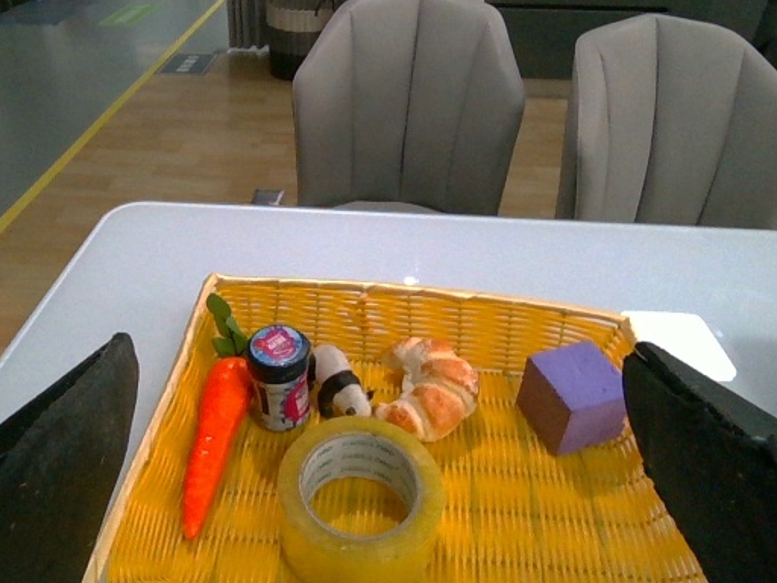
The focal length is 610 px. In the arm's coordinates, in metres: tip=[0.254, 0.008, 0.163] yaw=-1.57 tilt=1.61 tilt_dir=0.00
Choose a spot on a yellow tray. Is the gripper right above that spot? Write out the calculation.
Yellow tray: at (534, 518)
Spot straight below the gripper: below the image
Gap right in the image ≈ 0.158 m
Gap up in the image ≈ 0.209 m
Image right, in the arm's axes = (cos(yaw), sin(yaw)) = (cos(-1.57), sin(-1.57)) = (0.001, -1.000)
Image up, in the arm's axes = (-sin(yaw), cos(yaw)) = (1.000, 0.001)
Move = gap right × image right + gap up × image up = 0.158 × (0.001, -1.000) + 0.209 × (1.000, 0.001) = (0.209, -0.158) m
New position = tip + move = (0.254, 0.008) + (0.209, -0.158) = (0.463, -0.150) m
Distance to move = √(0.209² + (-0.158)²) = 0.262 m
Lined up (within 0.02 m)? 0.262 ≥ 0.02, so no
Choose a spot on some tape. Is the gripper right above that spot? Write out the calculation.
Tape: at (348, 447)
Spot straight below the gripper: below the image
Gap right in the image ≈ 0.021 m
Gap up in the image ≈ 0.235 m
Image right, in the arm's axes = (cos(yaw), sin(yaw)) = (cos(-1.57), sin(-1.57)) = (0.001, -1.000)
Image up, in the arm's axes = (-sin(yaw), cos(yaw)) = (1.000, 0.001)
Move = gap right × image right + gap up × image up = 0.021 × (0.001, -1.000) + 0.235 × (1.000, 0.001) = (0.235, -0.021) m
New position = tip + move = (0.254, 0.008) + (0.235, -0.021) = (0.489, -0.013) m
Distance to move = √(0.235² + (-0.021)²) = 0.236 m
Lined up (within 0.02 m)? 0.236 ≥ 0.02, so no
